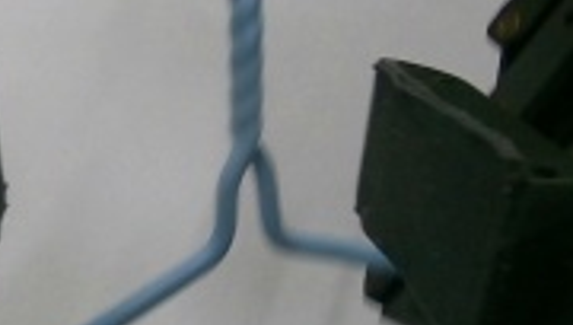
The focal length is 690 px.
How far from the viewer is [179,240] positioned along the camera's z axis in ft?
0.806

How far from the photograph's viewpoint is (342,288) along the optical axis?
24.5 centimetres

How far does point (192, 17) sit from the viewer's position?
0.318m

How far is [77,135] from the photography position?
0.266 metres

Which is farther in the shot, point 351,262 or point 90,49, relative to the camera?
point 90,49

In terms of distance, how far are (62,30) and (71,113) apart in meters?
0.051

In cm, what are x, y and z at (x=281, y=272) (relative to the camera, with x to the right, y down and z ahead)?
(-0.3, 3.8, 24.5)

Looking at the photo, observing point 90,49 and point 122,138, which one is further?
point 90,49

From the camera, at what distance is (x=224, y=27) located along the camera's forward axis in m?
0.318

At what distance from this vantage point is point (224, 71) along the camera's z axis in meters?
0.300

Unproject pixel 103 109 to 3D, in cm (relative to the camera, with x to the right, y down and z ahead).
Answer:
(-7.5, -2.2, 27.7)

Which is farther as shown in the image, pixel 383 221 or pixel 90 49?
pixel 90 49

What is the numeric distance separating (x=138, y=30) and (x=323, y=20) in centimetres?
8.5

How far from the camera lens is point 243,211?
257 mm

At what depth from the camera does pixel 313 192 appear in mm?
269

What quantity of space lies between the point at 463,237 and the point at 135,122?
198 millimetres

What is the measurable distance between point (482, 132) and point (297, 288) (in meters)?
0.155

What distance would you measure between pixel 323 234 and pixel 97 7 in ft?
0.496

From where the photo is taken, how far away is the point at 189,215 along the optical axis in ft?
0.829

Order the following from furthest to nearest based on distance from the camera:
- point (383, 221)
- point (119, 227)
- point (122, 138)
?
point (122, 138), point (119, 227), point (383, 221)

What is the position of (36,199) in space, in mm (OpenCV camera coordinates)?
(-93, 14, 245)

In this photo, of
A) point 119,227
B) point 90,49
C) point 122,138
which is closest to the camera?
point 119,227

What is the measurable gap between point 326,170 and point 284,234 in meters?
0.037
